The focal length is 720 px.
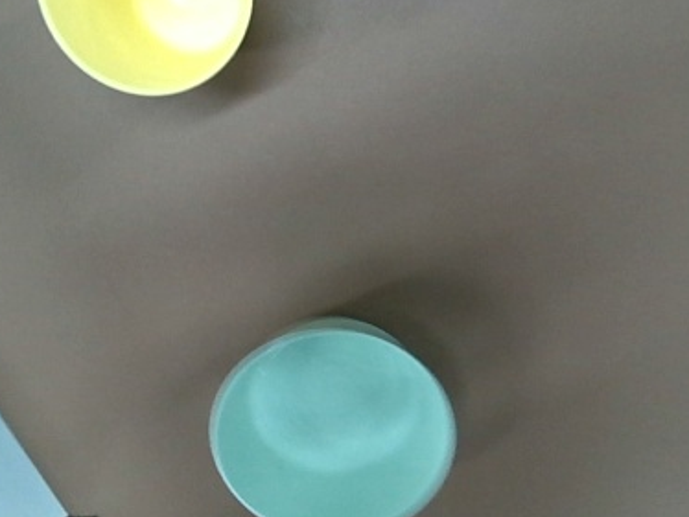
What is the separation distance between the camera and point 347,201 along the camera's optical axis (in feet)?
1.204

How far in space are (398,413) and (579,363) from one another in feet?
0.344

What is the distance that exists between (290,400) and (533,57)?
22.1cm

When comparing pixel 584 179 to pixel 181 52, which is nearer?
pixel 181 52

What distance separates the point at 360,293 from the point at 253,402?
85 millimetres

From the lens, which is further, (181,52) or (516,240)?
(516,240)

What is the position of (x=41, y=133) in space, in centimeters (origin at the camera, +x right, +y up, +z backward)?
(-15.0, 6.2, -35.6)

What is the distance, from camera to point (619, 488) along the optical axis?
42.2 cm

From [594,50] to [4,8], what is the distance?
0.282 metres

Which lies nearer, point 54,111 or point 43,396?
point 54,111

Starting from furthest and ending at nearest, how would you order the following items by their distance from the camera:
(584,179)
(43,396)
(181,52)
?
(43,396) → (584,179) → (181,52)

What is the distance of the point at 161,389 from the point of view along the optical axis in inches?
15.74

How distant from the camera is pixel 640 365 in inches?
15.61

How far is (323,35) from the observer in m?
0.342

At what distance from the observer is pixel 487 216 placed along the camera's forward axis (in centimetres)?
37.0

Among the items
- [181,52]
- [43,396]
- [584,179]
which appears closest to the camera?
[181,52]

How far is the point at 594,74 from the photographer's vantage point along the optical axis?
34.8 centimetres

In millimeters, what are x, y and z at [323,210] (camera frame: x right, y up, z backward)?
(-11, 25, -369)

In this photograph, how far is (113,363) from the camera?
39.4 cm

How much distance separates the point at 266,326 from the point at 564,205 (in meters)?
0.171

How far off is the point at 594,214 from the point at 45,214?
283 mm

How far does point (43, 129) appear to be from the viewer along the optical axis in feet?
1.166

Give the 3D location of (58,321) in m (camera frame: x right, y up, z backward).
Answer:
(-0.154, -0.034, -0.386)
